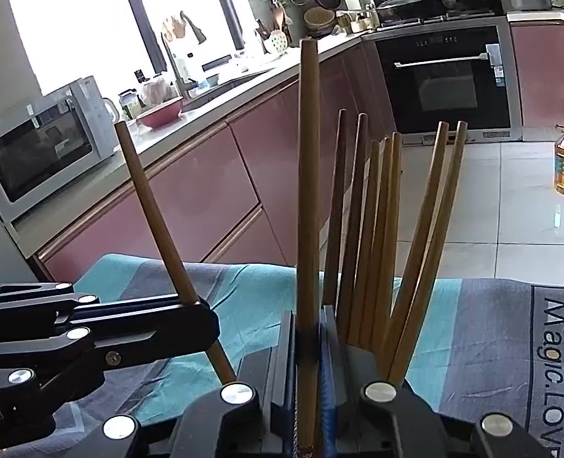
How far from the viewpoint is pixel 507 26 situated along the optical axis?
60.66 inches

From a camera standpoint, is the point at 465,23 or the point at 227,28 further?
the point at 227,28

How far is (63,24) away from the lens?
1.227 m

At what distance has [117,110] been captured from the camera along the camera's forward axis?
4.516 ft

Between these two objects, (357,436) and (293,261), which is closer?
(357,436)

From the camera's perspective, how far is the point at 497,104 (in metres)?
1.841

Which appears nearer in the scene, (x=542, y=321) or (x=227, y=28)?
(x=542, y=321)

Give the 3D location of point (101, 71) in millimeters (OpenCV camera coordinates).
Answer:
(-800, -685, 1422)

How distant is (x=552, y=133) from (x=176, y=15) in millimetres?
2079

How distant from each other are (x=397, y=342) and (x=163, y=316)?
9.7 cm

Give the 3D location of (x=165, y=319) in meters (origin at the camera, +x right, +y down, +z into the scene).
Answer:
(-0.043, 0.033, 0.132)

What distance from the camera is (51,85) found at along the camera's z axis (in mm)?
1223

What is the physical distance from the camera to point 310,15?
2.373 m

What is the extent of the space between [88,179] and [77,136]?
14.2 centimetres

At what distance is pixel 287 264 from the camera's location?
142.3cm

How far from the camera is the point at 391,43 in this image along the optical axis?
196.1cm

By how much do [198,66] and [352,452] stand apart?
1.834m

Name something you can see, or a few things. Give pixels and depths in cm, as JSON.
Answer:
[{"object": "microwave", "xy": [49, 148], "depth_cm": 83.2}, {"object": "oven", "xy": [449, 80], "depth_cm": 191.7}]
